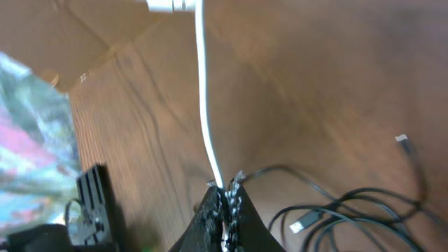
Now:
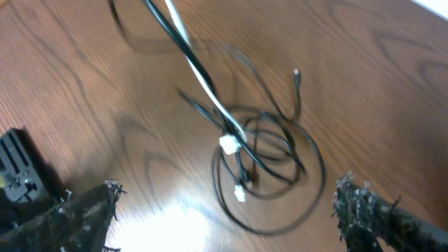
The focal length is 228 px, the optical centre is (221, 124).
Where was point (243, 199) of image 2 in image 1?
out of view
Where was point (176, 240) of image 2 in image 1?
out of view
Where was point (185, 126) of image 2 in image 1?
[257, 184]
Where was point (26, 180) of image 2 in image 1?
[97, 219]
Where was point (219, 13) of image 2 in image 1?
[302, 56]
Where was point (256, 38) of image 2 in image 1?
[349, 84]
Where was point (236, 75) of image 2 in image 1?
[322, 128]
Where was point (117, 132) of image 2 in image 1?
[183, 181]
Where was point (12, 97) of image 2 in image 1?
[102, 134]
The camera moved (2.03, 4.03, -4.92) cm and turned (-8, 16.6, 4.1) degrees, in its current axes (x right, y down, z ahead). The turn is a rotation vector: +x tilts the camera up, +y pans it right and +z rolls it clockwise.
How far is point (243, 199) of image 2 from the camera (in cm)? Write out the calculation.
In image 1: out of view, so can't triangulate
Depth by eye ≈ 37.2 cm
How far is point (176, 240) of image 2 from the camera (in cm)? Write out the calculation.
In image 1: out of view, so can't triangulate
Depth by eye ≈ 37.0 cm
